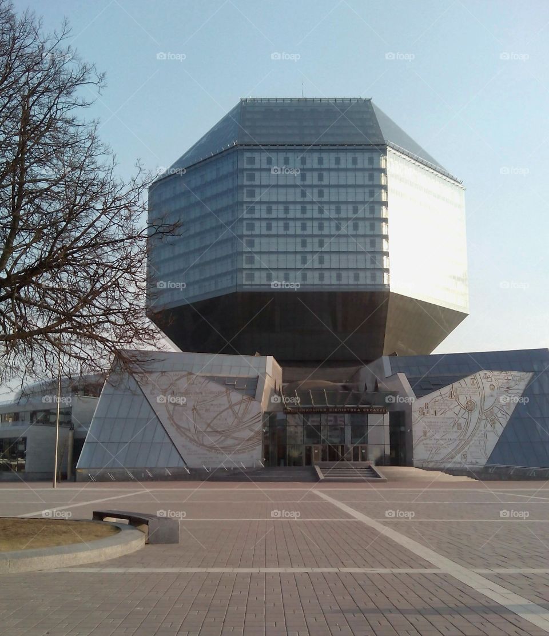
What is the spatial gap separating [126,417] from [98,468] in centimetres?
469

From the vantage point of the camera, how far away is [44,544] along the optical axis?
11.5 metres

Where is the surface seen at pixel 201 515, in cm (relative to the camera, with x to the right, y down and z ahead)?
(-214, 580, 2066)

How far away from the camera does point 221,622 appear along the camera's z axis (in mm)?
7527

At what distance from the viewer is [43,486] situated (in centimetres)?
3953

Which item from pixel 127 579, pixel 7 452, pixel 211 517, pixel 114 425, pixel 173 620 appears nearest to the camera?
pixel 173 620

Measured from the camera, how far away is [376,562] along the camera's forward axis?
38.0ft

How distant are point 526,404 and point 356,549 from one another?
42.6 meters

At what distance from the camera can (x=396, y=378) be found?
57.4m

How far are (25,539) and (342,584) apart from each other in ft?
18.2

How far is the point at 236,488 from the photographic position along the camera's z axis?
3653 centimetres

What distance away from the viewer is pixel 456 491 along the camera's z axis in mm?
33688

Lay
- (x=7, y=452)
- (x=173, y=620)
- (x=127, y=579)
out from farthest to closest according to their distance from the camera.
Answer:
(x=7, y=452), (x=127, y=579), (x=173, y=620)

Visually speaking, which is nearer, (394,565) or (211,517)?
(394,565)

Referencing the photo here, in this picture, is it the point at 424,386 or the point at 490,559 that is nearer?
the point at 490,559

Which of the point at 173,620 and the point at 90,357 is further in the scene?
the point at 90,357

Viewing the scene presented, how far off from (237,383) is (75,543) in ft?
144

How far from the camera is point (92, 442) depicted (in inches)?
1871

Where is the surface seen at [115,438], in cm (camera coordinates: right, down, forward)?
(-1079, 818, 4784)

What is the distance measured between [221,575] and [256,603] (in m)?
1.98

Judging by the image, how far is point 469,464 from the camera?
49.2 metres

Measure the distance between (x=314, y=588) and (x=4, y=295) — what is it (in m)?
7.18

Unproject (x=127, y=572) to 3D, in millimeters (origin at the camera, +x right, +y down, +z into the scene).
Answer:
(-2172, 3749, 10383)
